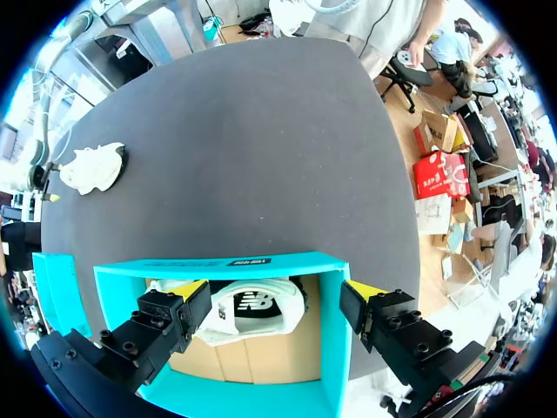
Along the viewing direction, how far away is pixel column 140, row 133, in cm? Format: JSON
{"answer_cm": 35.3}
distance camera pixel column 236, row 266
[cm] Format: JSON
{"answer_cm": 21.2}
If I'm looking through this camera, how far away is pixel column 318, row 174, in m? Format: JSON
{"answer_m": 0.329}
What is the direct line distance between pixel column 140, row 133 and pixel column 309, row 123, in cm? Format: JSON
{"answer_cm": 42.7}
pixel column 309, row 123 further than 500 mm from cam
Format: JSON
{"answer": false}
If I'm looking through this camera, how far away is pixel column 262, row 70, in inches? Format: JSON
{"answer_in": 14.5}
